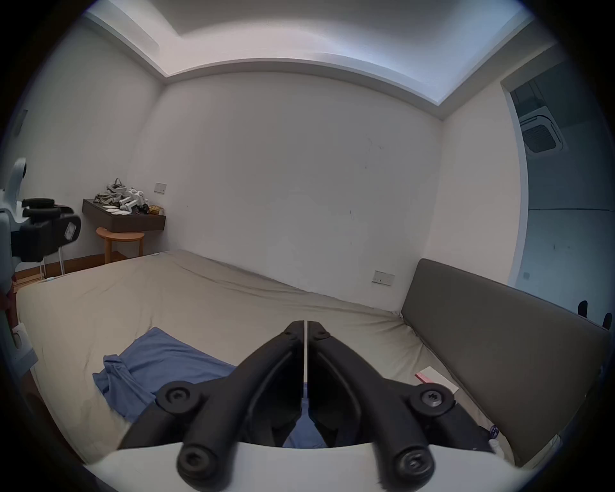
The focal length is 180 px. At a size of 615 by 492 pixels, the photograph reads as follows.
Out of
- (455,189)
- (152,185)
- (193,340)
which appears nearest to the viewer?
(193,340)

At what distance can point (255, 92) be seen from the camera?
1.211 m

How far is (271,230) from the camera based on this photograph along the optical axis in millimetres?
1342

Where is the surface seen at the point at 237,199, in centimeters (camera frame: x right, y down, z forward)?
(-55.1, -37.0, 132.7)

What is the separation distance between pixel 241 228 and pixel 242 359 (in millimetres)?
1021

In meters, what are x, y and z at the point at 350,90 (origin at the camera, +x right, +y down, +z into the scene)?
(0.377, -1.373, 1.180)

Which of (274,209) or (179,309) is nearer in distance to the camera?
(179,309)

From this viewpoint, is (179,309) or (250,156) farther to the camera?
(250,156)

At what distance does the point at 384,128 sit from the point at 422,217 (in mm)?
797

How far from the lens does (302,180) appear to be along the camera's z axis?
1.293 metres

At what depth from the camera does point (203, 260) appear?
129.8 cm

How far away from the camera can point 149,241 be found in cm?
140.4

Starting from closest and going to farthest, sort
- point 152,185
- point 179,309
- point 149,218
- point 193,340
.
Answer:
point 193,340 < point 179,309 < point 149,218 < point 152,185

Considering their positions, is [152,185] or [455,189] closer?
[455,189]

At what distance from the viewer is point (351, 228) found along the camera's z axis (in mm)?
1316

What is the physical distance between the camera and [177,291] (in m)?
0.764

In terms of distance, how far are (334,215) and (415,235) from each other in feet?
2.242

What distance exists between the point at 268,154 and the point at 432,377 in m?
1.751

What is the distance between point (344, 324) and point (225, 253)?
3.443 ft

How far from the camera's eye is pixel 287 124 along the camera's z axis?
4.083ft

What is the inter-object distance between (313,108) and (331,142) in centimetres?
35.9

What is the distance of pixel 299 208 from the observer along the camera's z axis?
4.319 ft

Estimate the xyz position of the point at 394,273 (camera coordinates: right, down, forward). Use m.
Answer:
(0.693, 0.215, 1.336)
